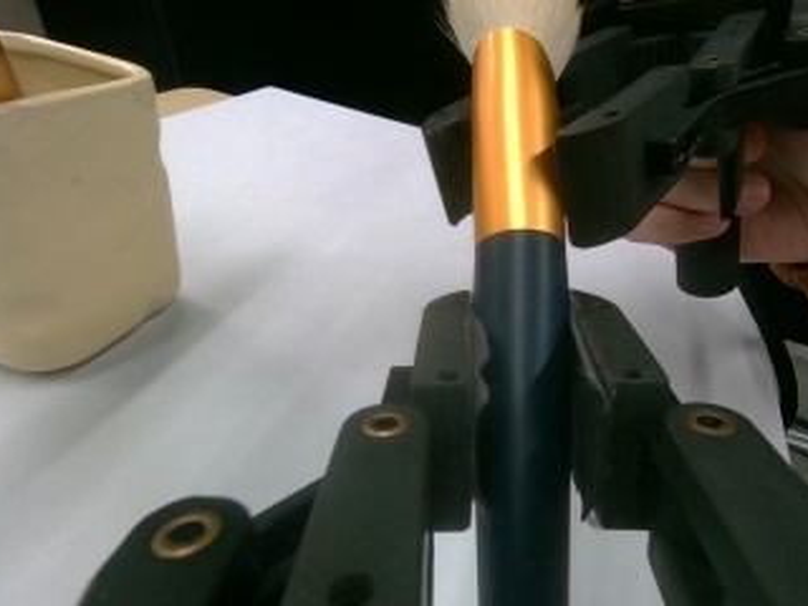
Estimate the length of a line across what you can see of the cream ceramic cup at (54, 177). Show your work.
Actual size ≈ 13.1 cm
Edge pixels: (54, 44), (54, 367)
Size in the image = 367 − 44 = 323 px
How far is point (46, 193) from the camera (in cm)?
18.2
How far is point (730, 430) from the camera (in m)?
0.06
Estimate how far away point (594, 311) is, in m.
0.09
